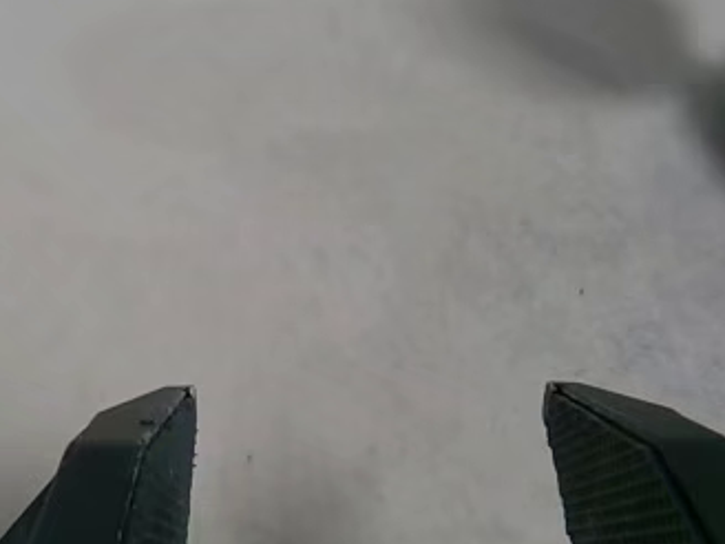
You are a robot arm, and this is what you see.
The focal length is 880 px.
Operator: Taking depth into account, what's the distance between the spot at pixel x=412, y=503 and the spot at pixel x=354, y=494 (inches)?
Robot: Straight line: 0.4 inches.
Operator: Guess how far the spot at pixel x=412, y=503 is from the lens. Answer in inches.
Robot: Maybe 5.9 inches.
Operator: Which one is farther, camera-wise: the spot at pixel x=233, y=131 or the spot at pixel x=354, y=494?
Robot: My answer is the spot at pixel x=233, y=131.
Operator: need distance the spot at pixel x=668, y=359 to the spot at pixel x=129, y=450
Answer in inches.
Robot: That's roughly 5.6 inches.
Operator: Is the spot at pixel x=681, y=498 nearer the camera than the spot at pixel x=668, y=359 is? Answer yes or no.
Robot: yes
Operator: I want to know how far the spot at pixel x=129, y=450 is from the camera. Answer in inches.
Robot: I'd estimate 3.0 inches.
